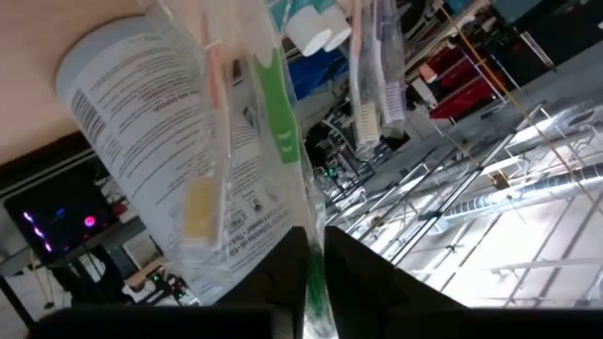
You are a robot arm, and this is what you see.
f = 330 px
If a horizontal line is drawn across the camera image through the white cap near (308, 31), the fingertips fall below it.
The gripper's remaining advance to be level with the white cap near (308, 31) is 12 centimeters.
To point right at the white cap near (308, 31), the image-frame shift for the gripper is up.
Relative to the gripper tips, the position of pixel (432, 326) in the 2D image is lower.
